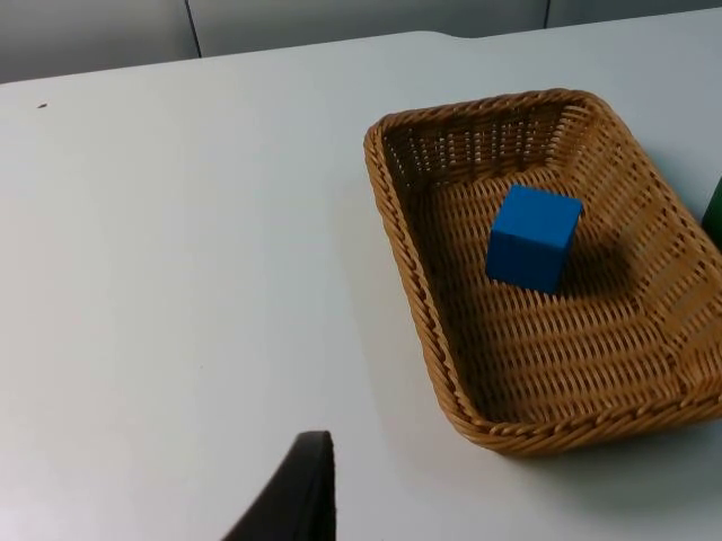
Question: Of the two, point (246, 245) and point (380, 418), which one is farther back?
Answer: point (246, 245)

Question: Point (363, 130): less than 40 cm from camera?
Answer: no

Question: How far is point (99, 23) from me, looking through this camera? [centimeters]
Answer: 78.4 cm

Question: For my depth test, please say which of point (337, 437) and point (229, 74) is the farther object.
Answer: point (229, 74)

Question: How far from the camera would you say point (167, 336) is? [centimeters]
Answer: 51.3 cm

